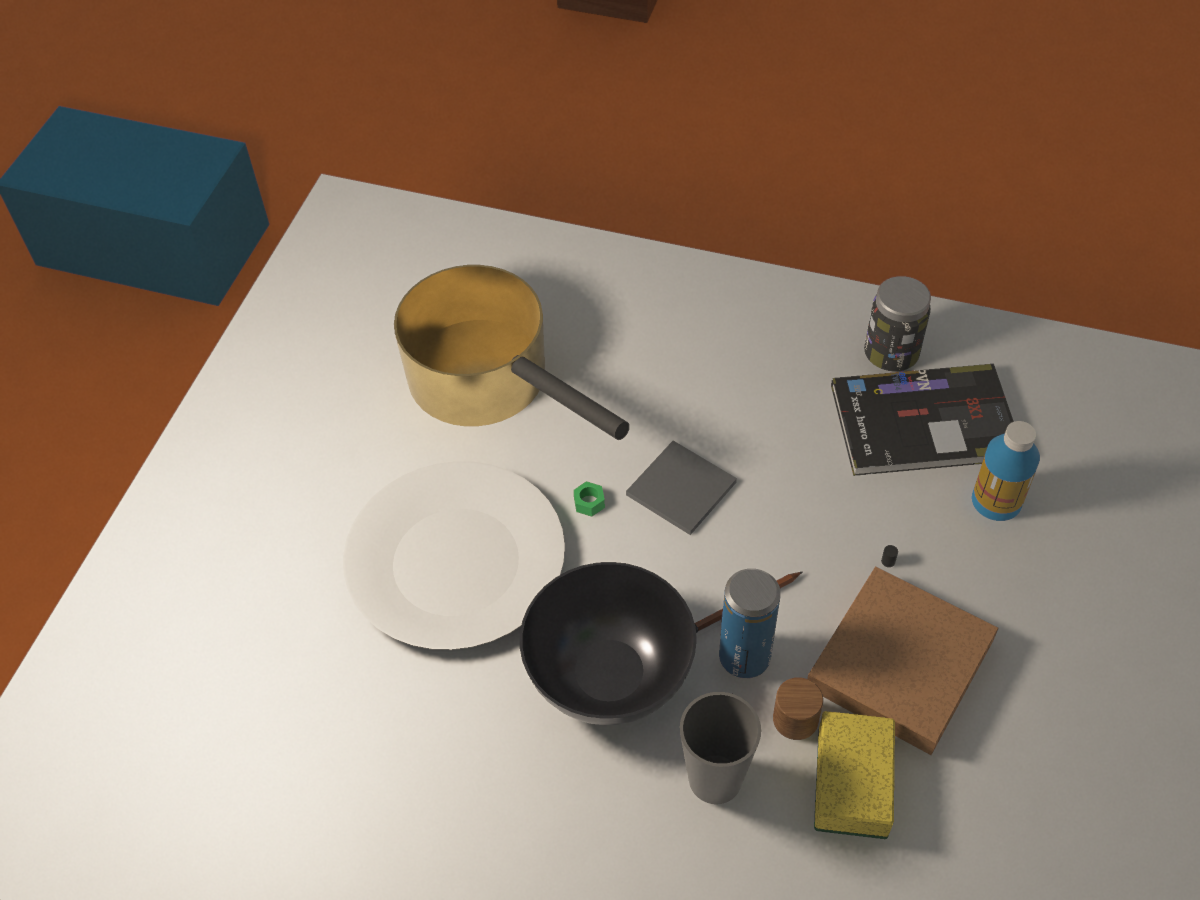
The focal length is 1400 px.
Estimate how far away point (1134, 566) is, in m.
1.49
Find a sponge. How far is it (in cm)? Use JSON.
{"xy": [855, 775], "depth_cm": 131.3}
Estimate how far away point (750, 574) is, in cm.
133.6
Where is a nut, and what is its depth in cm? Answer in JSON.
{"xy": [585, 492], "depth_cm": 155.2}
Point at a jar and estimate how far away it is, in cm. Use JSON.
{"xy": [898, 323], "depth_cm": 158.4}
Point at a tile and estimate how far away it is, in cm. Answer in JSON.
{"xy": [681, 487], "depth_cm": 155.1}
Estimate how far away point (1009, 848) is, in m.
1.31
